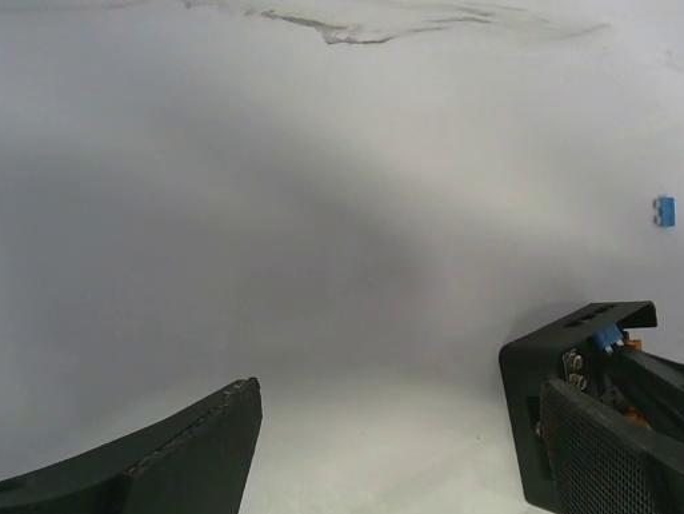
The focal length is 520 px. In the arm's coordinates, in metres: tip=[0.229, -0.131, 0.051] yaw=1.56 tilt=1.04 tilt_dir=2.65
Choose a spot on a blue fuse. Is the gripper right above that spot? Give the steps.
Blue fuse: at (664, 203)
Spot straight below the gripper: (304, 372)
Offset right in the image ≈ 0.253 m
Offset up in the image ≈ 0.092 m
Image right, in the arm's axes = (cos(yaw), sin(yaw)) = (cos(1.56), sin(1.56)) = (0.011, 1.000)
Image up, in the arm's axes = (-sin(yaw), cos(yaw)) = (-1.000, 0.011)
Move = offset right * image right + offset up * image up = 0.253 * (0.011, 1.000) + 0.092 * (-1.000, 0.011) = (-0.089, 0.254) m
Target = tip + move = (0.229, -0.131) + (-0.089, 0.254) = (0.140, 0.123) m
Length of the move = sqrt((-0.089)^2 + 0.254^2) = 0.269 m
Lined up (within 0.02 m)? 0.269 >= 0.02, so no
